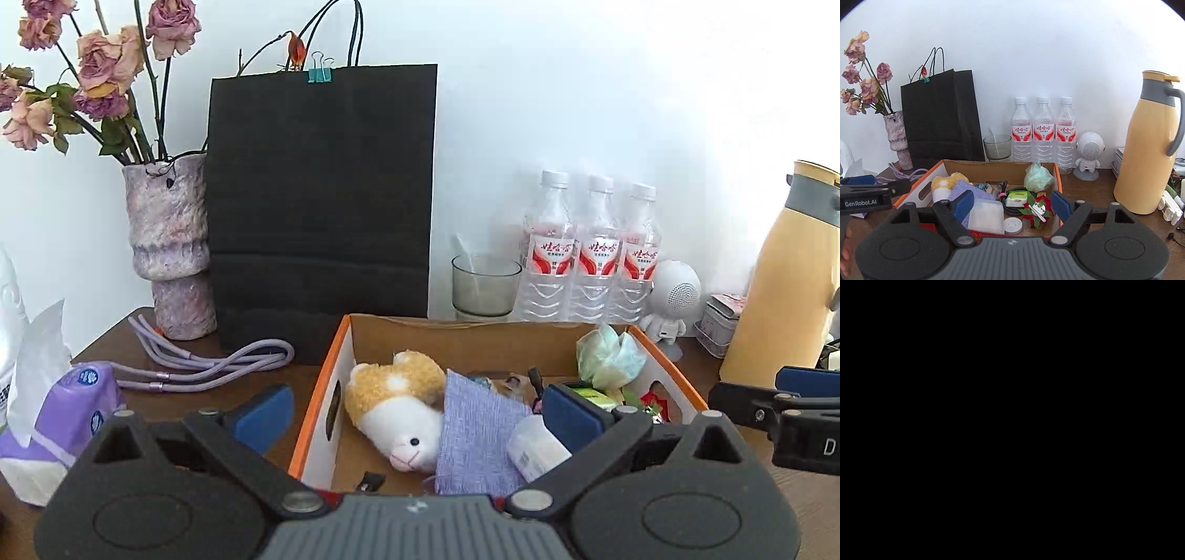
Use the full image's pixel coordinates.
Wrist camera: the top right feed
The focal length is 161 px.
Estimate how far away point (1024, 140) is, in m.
0.45
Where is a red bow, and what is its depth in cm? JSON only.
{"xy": [1039, 209], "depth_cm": 28.7}
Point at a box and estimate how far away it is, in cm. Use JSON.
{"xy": [1057, 172], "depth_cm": 34.8}
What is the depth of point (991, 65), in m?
0.43
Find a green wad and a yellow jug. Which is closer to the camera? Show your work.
Green wad: at (1037, 175), depth: about 34.6 cm
Yellow jug: at (1145, 151), depth: about 23.9 cm
Comparison: 23.9 < 34.6
Closer to the camera: yellow jug
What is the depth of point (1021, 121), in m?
0.43
